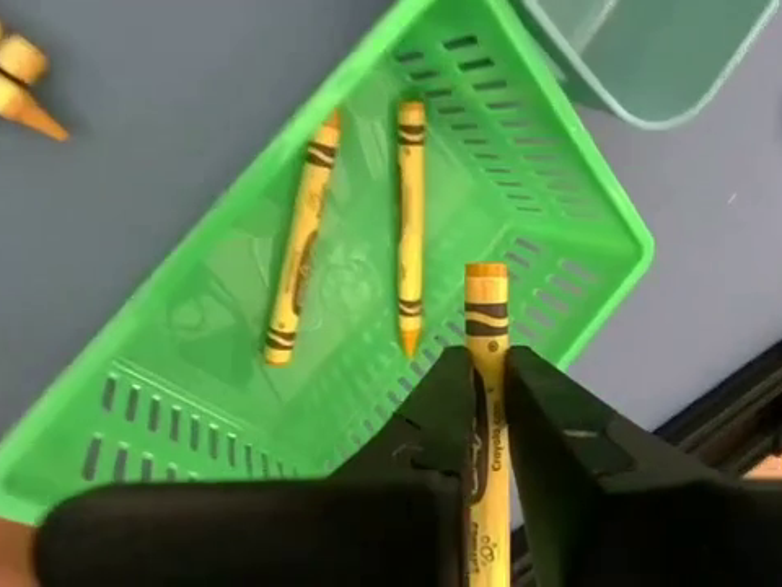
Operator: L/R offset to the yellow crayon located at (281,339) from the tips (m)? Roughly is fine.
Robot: 0.06 metres left or so.
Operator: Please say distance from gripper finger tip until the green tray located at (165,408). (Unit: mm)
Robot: Approximately 109 millimetres.
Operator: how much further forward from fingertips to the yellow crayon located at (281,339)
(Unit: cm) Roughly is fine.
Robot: 6 centimetres more.
